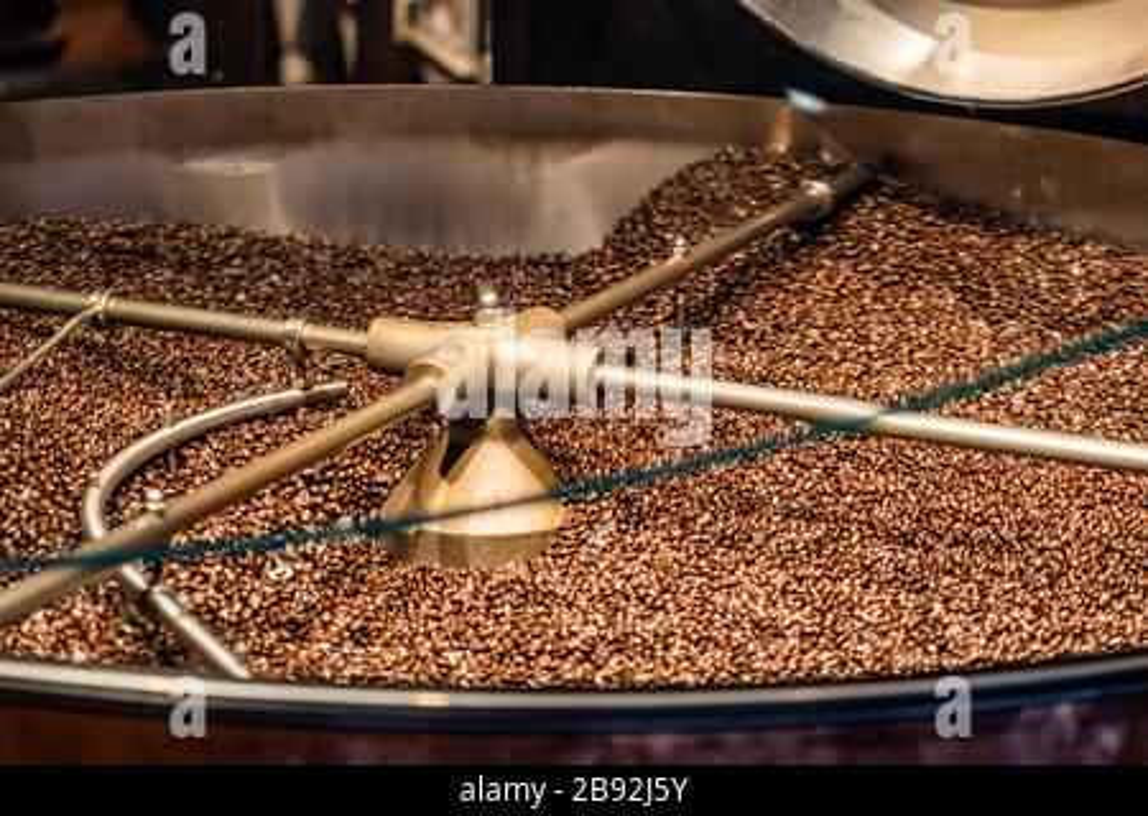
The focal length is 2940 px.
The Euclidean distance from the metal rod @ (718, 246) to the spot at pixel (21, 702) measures 1.0 meters.
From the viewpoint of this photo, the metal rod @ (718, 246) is 2.5 meters away.
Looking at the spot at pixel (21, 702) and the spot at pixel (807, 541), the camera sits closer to the spot at pixel (21, 702).
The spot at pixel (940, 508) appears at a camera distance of 2.2 meters.
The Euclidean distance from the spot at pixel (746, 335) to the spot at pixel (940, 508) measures 0.4 meters.
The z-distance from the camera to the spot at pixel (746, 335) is 2.5 meters.
